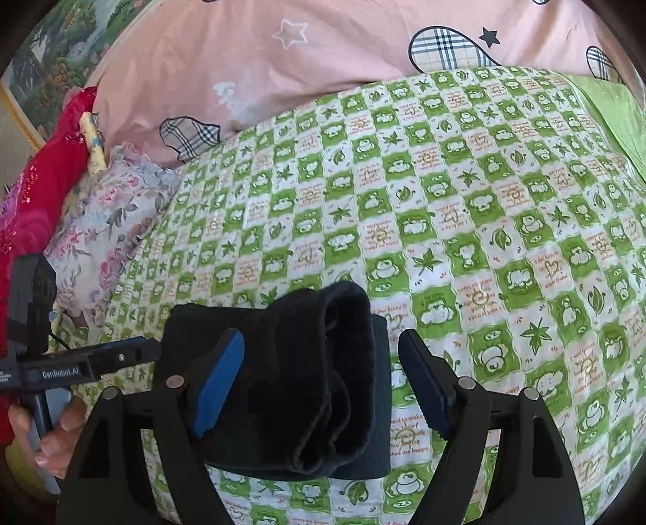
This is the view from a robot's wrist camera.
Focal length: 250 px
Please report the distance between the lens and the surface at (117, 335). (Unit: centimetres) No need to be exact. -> 34 cm.
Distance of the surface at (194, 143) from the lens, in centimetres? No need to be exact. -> 45 cm.
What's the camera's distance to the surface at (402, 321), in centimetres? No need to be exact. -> 20 cm.
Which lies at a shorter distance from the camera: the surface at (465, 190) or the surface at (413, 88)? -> The surface at (465, 190).
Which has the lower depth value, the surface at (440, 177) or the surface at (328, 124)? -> The surface at (440, 177).
